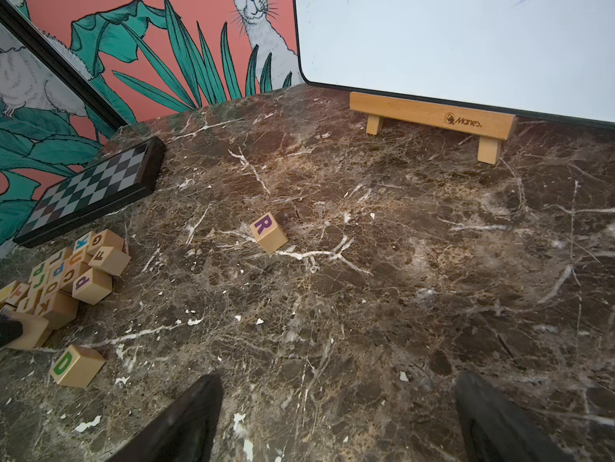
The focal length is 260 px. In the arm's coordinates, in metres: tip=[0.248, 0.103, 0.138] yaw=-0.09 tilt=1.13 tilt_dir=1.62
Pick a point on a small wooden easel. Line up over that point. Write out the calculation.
Small wooden easel: at (432, 115)
Going straight down, the gripper lands at: (384, 417)
Offset right in the picture ≈ 0.089 m
Offset up in the picture ≈ 0.253 m
Picture right, in the arm's axes = (cos(yaw), sin(yaw)) = (cos(-0.09), sin(-0.09)) = (0.996, -0.090)
Picture up, in the arm's axes = (-sin(yaw), cos(yaw)) = (0.090, 0.996)
Move = offset right · picture right + offset up · picture up = 0.089 · (0.996, -0.090) + 0.253 · (0.090, 0.996) = (0.111, 0.244) m
Target = tip + move = (0.248, 0.103) + (0.111, 0.244) = (0.359, 0.347) m
Length of the move = √(0.111² + 0.244²) = 0.268 m
Lined up to begin with (within 0.02 m)? 0.268 ≥ 0.02, so no
